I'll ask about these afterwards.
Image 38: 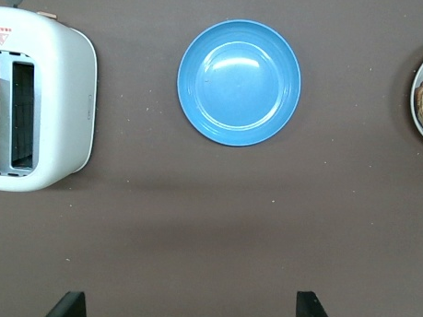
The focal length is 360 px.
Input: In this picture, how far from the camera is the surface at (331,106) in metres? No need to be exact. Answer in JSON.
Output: {"result_m": 0.61}
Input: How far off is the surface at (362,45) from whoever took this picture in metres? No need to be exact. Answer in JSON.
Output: {"result_m": 0.60}
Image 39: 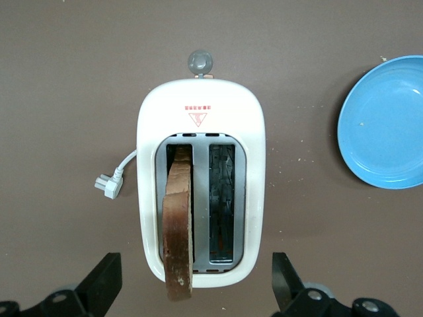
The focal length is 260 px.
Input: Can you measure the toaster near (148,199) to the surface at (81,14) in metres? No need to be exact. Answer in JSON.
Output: {"result_m": 0.30}
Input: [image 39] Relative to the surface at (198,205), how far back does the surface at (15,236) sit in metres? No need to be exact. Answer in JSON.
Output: {"result_m": 0.17}
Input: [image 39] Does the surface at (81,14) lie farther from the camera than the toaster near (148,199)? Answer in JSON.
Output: {"result": true}
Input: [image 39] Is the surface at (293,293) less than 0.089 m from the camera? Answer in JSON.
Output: {"result": false}
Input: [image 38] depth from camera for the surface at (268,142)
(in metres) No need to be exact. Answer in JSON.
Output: {"result_m": 0.62}
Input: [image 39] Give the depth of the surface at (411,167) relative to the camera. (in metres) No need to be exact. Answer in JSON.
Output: {"result_m": 0.41}
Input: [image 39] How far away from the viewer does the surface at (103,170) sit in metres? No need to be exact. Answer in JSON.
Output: {"result_m": 0.41}
